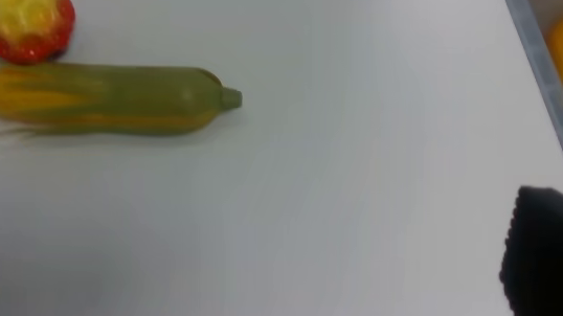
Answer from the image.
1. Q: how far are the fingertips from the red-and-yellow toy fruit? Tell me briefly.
38.2 centimeters in a straight line.
